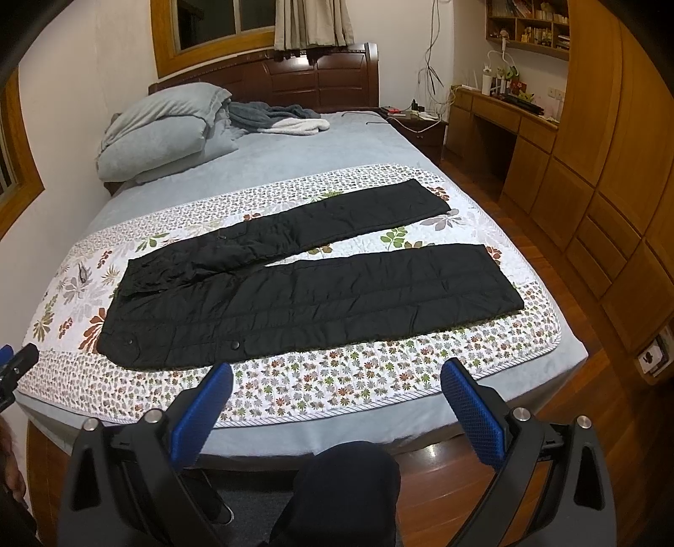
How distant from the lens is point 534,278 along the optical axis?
0.509 meters

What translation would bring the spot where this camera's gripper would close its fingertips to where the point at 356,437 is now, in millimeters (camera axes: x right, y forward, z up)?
(31, 221, -199)

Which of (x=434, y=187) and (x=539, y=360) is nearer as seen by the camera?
(x=539, y=360)

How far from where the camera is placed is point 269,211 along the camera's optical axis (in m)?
0.775

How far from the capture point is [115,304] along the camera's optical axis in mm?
526

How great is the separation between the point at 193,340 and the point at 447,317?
49.5cm

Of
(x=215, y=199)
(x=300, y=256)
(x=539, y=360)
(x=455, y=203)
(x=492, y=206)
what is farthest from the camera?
(x=492, y=206)

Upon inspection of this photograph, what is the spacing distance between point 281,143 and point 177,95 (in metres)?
0.678

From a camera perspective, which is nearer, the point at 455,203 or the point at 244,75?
the point at 455,203

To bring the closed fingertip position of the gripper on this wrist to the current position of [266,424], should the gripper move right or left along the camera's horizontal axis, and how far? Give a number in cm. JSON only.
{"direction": "left", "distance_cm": 11.3}

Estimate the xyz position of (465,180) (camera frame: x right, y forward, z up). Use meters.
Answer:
(1.143, 1.930, 0.931)

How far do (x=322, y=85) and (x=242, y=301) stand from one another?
6.205 feet

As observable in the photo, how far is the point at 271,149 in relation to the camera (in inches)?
45.58

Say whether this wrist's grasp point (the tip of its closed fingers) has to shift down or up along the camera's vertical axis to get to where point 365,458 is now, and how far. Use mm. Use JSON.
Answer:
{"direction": "down", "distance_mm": 195}

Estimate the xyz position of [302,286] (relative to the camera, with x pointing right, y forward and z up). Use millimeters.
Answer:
(-68, 531, -1)

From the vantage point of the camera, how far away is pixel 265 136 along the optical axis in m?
1.309

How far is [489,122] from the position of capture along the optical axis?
161.9 centimetres

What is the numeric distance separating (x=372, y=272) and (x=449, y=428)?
346mm

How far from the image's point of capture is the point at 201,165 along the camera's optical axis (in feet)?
3.688

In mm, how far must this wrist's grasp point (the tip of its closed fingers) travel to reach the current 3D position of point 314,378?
306

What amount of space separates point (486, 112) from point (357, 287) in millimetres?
2038

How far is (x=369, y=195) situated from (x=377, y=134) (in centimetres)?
77.8

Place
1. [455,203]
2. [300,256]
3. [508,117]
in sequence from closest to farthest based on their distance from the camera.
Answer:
1. [300,256]
2. [455,203]
3. [508,117]

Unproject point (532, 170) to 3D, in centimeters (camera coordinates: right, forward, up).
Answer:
(132.4, 122.9, 77.7)

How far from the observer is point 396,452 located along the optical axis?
0.386 metres

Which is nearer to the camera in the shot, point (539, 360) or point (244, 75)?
point (539, 360)

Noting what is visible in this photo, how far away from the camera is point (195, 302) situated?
521 mm
